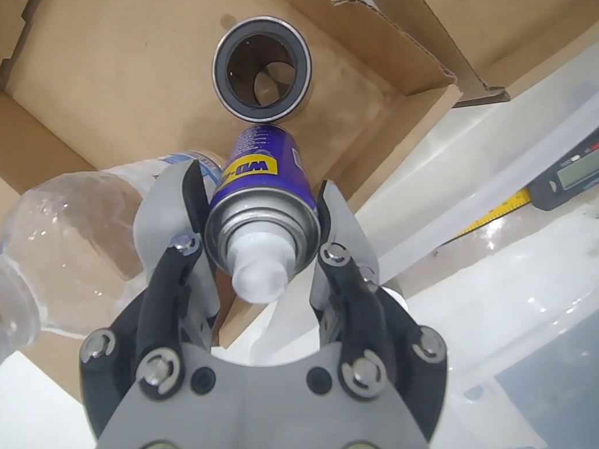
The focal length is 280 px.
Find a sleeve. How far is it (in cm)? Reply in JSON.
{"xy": [304, 66], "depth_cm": 13.3}
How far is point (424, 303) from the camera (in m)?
0.22
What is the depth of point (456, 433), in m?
0.24
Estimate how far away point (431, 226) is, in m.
0.12
